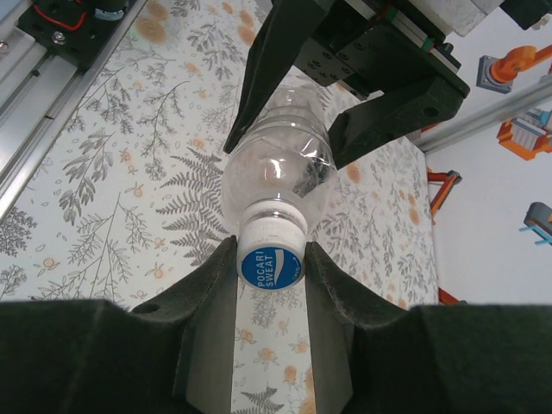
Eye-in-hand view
> Point (155, 208) is how far from the camera (mm)? Leave out the unit.
369
> Point (228, 17) is how far from the camera (mm)? Leave out the unit.
557
> Point (141, 300) is how far from the camera (mm)? Leave out the unit.
329
> Point (442, 191) is how far from the camera (mm)? Leave out the unit.
853
> Point (530, 111) is how far from the camera (mm)? Leave out the unit.
763
> Point (526, 166) is how far from the camera (mm)? Leave out the unit.
719
> What is the distance between the camera and point (14, 108) (mm)? Leave out the unit.
314
> If you stretched a string from point (526, 166) straight to point (155, 208), how long would it be (mm)? Leave out the unit.
757
